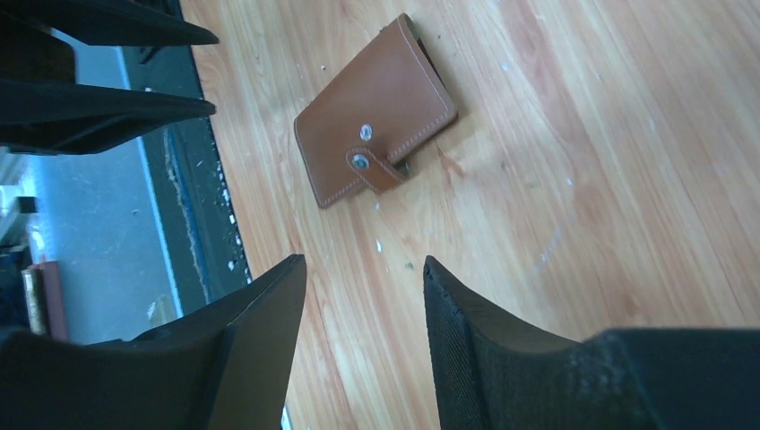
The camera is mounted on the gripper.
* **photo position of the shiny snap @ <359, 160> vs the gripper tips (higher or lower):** Higher.
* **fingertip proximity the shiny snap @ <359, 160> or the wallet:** The shiny snap.
